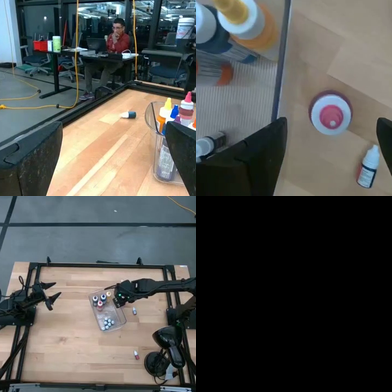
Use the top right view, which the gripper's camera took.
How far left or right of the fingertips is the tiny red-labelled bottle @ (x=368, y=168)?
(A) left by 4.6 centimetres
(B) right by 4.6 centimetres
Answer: B
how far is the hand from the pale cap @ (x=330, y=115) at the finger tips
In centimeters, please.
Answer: 0.8 centimetres
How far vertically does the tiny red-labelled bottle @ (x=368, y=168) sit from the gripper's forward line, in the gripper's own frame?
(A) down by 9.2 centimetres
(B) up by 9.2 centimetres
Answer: A
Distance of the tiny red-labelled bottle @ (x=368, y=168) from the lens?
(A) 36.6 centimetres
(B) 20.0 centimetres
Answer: B
